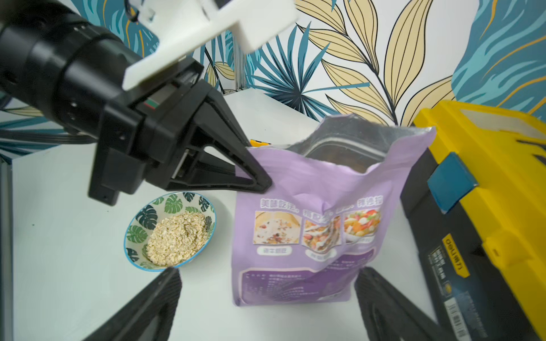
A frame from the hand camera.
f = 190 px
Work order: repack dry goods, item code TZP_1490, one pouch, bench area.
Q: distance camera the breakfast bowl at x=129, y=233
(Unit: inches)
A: Approximately 10.6in.
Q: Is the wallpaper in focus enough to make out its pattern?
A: Yes, the leaves are clear
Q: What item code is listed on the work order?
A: The item code listed is TZP_1490.
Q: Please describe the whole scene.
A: A black robotic gripper reaches in from the upper left and touches the top of an open purple pouch standing on a white surface. A leaf-patterned bowl of pale flakes sits to the left, and a yellow and black case stands on the right. Behind them is a wall decorated with large blue and cream leaves.
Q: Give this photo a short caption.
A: Robot gripper at an open purple pouch
